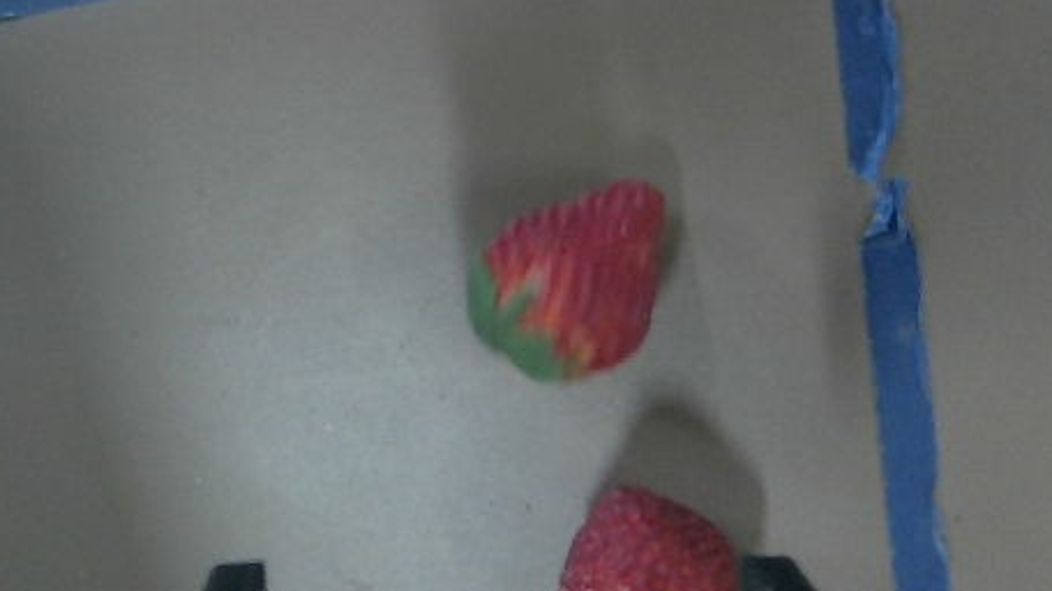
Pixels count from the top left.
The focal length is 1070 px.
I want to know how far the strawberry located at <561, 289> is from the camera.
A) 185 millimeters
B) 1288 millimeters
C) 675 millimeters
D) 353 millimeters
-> A
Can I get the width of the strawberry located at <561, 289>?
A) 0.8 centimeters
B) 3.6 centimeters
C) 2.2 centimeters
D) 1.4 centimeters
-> B
